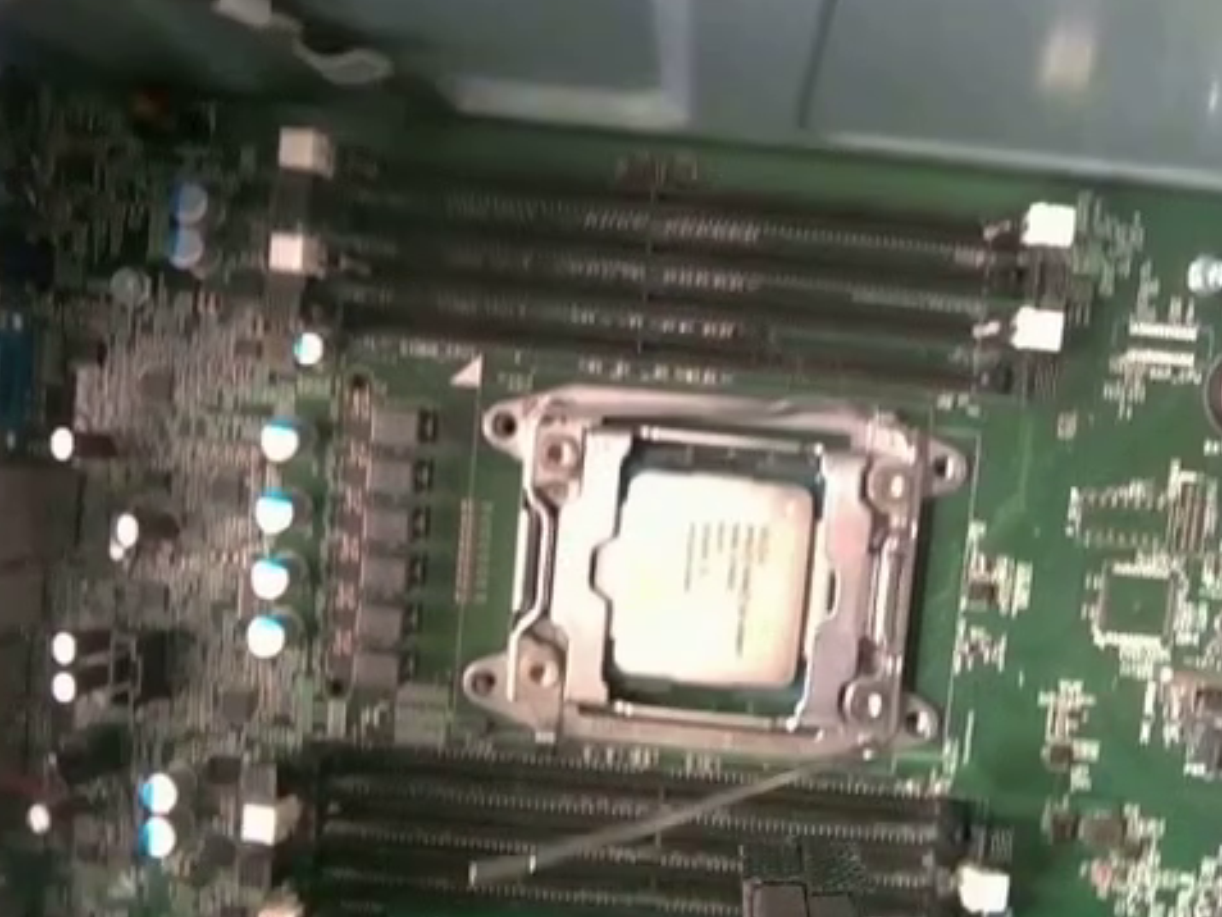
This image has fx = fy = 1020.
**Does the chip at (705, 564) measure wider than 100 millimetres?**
no

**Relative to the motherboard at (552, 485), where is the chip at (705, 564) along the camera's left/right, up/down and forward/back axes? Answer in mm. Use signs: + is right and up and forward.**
+33, -17, -3

